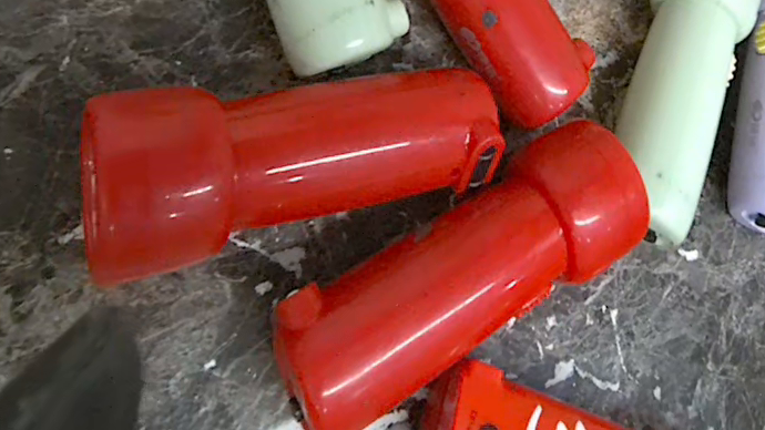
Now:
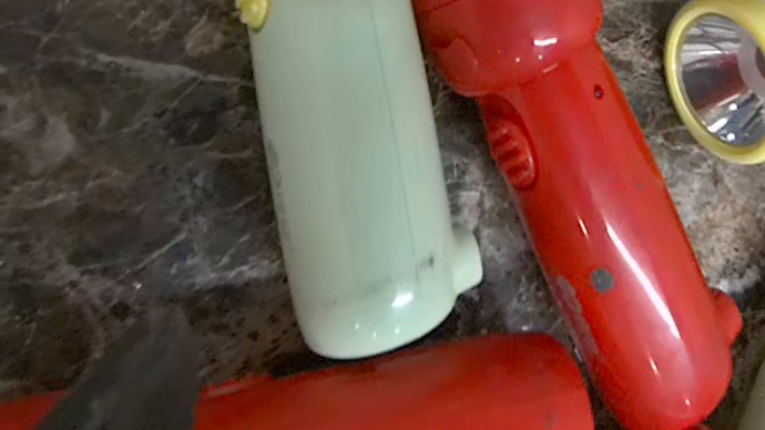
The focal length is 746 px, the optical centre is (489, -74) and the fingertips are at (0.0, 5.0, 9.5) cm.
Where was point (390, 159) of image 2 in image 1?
out of view
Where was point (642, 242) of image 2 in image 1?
out of view
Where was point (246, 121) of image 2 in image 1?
out of view
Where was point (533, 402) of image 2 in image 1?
[450, 87]
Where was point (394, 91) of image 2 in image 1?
out of view
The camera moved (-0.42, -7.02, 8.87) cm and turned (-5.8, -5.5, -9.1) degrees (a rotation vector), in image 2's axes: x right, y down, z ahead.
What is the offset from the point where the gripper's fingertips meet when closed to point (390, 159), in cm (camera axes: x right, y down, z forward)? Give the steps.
In image 1: out of view, so can't triangulate
Depth by eye ~ 15.4 cm
Right of the camera ~ -2.0 cm
Down from the camera ~ 4.5 cm
Offset = (right, down, depth) - fingertips = (-2.0, 4.5, 15.4) - (0.0, 5.0, 9.5) = (-2.0, -0.5, 5.9) cm
Is that point where the fingertips would close? no
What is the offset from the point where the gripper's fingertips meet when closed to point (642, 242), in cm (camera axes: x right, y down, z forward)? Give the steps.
In image 1: out of view, so can't triangulate
Depth by eye ~ 17.5 cm
Right of the camera ~ 3.6 cm
Down from the camera ~ 6.9 cm
Offset = (right, down, depth) - fingertips = (3.6, 6.9, 17.5) - (0.0, 5.0, 9.5) = (3.6, 1.9, 8.0) cm
Is that point where the fingertips would close? no
